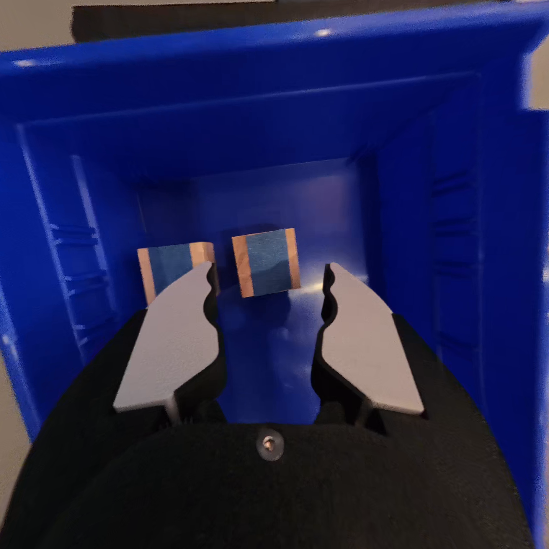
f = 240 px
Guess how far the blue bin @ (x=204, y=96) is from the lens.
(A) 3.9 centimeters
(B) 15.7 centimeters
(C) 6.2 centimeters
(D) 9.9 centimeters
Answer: D
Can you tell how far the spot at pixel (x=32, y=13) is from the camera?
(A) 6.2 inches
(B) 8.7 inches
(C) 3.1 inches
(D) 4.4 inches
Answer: A
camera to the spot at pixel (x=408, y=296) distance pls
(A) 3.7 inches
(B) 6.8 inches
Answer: B
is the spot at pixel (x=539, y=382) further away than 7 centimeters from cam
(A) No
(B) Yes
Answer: B
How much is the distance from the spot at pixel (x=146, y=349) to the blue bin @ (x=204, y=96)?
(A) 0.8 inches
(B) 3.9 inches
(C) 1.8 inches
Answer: B
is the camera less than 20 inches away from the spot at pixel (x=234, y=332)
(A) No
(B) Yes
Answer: B
